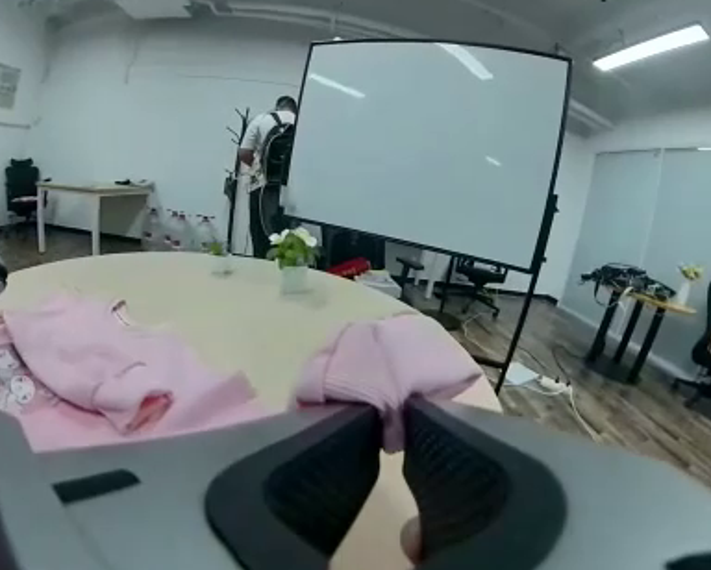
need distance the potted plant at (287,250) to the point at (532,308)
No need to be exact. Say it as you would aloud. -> Twelve feet
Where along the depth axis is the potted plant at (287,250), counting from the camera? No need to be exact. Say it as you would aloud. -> Two feet
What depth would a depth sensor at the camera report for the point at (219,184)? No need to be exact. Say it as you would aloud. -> Ten feet
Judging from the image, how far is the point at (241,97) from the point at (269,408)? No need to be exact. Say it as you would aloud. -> Twelve feet
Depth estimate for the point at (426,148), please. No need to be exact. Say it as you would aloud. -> Three feet
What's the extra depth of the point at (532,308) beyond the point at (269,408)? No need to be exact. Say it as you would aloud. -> Ten feet
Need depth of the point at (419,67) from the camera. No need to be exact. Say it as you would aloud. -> Three feet
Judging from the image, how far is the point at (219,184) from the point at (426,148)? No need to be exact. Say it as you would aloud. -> Nine feet
